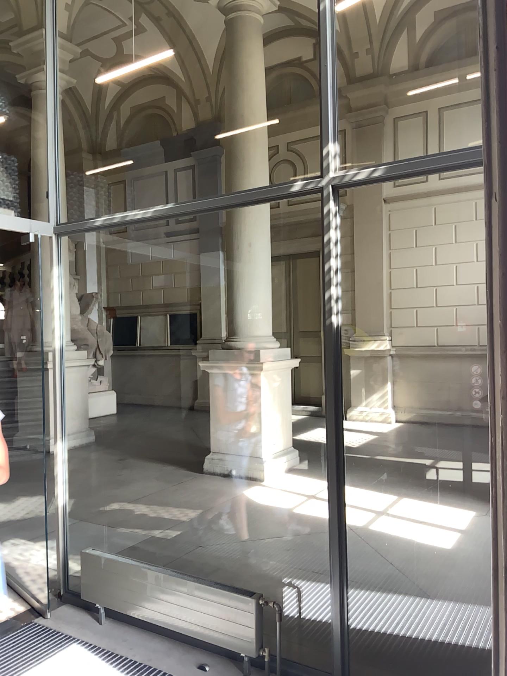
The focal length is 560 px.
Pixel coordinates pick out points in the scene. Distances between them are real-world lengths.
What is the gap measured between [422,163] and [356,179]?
298 millimetres

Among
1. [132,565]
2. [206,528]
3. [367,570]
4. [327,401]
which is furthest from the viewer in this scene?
[206,528]

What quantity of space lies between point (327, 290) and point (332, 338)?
0.70 ft

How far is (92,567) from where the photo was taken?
128 inches

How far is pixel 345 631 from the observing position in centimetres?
267

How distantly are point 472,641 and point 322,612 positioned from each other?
0.82m

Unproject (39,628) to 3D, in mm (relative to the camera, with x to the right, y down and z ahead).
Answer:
(-1198, 1678, 3176)

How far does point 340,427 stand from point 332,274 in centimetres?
69

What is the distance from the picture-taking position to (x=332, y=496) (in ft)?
8.44

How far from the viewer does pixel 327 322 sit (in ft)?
8.20

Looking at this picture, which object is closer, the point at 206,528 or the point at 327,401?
the point at 327,401

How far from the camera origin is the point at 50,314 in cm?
360

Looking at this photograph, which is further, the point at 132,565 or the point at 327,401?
the point at 132,565

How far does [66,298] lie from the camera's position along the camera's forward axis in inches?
144

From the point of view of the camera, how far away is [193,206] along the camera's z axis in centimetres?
297

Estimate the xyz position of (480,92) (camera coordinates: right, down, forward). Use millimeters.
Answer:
(649, -677, 1603)

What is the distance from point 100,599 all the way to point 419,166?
289 centimetres

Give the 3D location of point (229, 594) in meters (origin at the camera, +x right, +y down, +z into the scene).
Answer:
(-0.11, 1.29, 2.77)

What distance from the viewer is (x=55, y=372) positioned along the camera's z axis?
140 inches

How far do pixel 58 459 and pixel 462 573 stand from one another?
107 inches

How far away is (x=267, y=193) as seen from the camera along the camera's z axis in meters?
2.74

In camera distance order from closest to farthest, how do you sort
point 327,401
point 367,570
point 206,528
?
point 327,401, point 367,570, point 206,528
